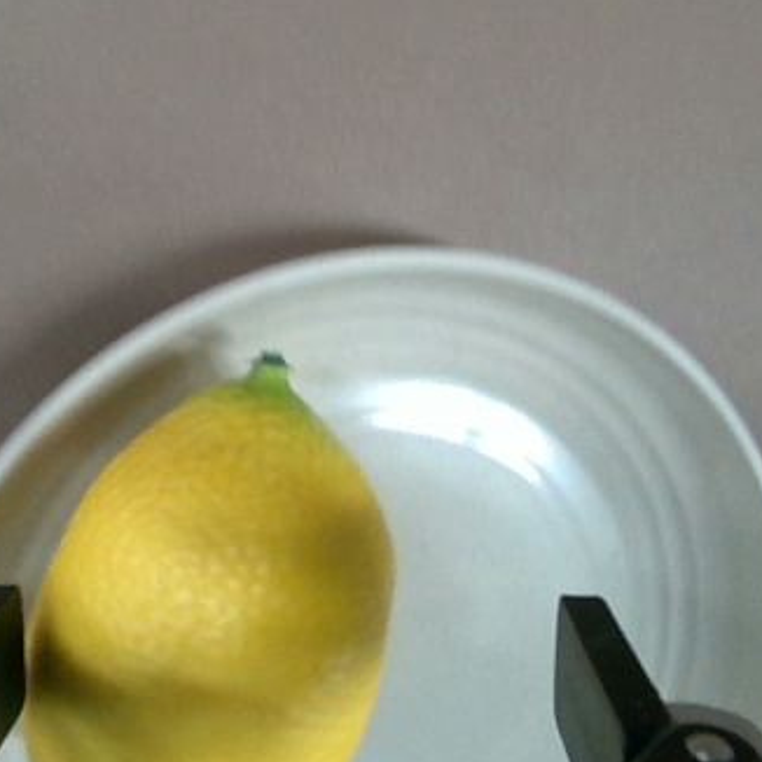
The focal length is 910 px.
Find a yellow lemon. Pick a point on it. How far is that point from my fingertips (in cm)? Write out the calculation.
Where the fingertips would meet: pixel (291, 637), depth ≈ 16.4 cm
Yellow lemon: pixel (213, 611), depth ≈ 13.6 cm
Forward = object depth - fingertip depth = 13.6 - 16.4 = -2.8 cm
Right of the fingertips ≈ -1.0 cm
Down from the fingertips ≈ -1.5 cm
Distance = √(forward² + right² + down²) = √((-2.8)² + (-1.0)² + (-1.5)²) = 3.3 cm
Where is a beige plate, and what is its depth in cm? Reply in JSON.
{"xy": [576, 452], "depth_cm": 20.2}
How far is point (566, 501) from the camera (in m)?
0.205
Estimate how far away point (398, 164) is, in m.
0.198
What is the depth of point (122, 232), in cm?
18.5
